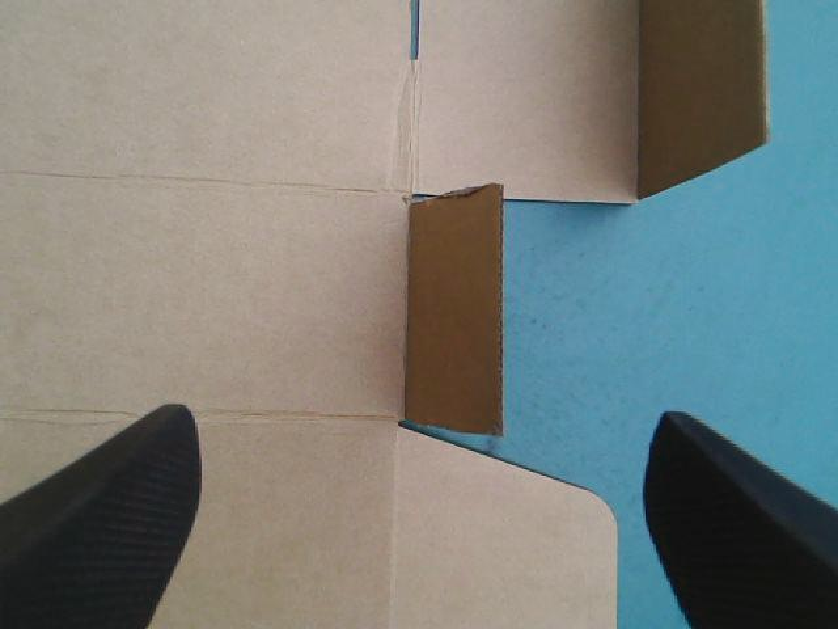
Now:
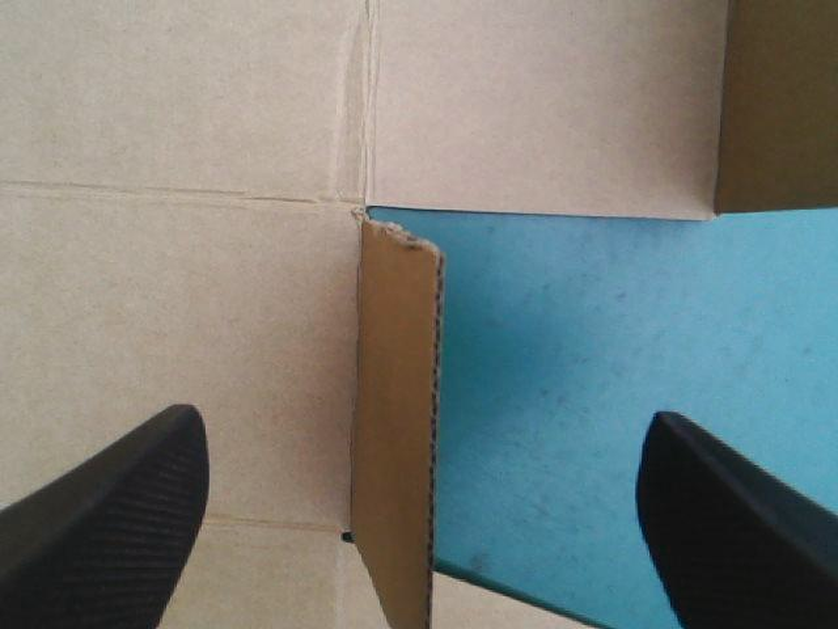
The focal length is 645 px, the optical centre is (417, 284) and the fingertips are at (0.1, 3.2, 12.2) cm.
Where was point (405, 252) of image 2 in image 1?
[464, 197]
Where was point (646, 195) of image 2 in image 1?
[595, 188]
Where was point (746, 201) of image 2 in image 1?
[656, 183]
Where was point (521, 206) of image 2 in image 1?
[515, 194]
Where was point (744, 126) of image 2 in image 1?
[652, 139]
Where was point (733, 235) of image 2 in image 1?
[649, 214]
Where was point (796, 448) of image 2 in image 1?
[699, 353]
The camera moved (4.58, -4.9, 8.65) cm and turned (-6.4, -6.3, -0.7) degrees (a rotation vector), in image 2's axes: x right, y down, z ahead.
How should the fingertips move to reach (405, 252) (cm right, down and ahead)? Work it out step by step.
In image 1: (464, 197)
Lens distortion: small
With the camera's turn undone = (464, 197) rotated by (6.4, 6.3, 0.7) degrees = (540, 121)
Parallax in x = 540 - 405 = 135 px
Pixels from centre = 540 - 417 = 123 px
Depth = (focal length × move right - pixels from centre × move ahead) / parallax = (645 × 4.58 - 123 × 8.65) / 135 = (2954.1 - 1063.95) / 135 = 1890.15 / 135 = 14.0 cm
Right of the camera = (x - centre x) × depth / focal length = (405 - 417) × 14.0 / 645 = -0.3 cm
Down from the camera = (y - centre y) × depth / focal length = (252 - 284) × 14.0 / 645 = -0.7 cm
From the fingertips = (right, down, depth) - fingertips = (-0.3, -0.7, 14.0) - (0.1, 3.2, 12.2) = (-0.4, -3.9, 1.8) cm
Between the fingers? no
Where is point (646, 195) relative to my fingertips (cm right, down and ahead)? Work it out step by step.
In image 1: (595, 188)
Lens distortion: small
With the camera's turn undone = (595, 188) rotated by (6.4, 6.3, 0.7) degrees = (681, 110)
Parallax in y = 110 - 195 = -85 px
Pixels from centre = 110 - 284 = -174 px
Depth = (focal length × move down - pixels from centre × move ahead) / parallax = (645 × (-4.9) - (-174) × 8.65) / (-85) = (-3160.5 - (-1505.1)) / (-85) = -1655.4 / (-85) = 19.5 cm
Right of the camera = (x - centre x) × depth / focal length = (646 - 417) × 19.5 / 645 = 6.9 cm
Down from the camera = (y - centre y) × depth / focal length = (195 - 284) × 19.5 / 645 = -2.7 cm
From the fingertips = (right, down, depth) - fingertips = (6.9, -2.7, 19.5) - (0.1, 3.2, 12.2) = (6.8, -5.9, 7.3) cm
Between the fingers? no
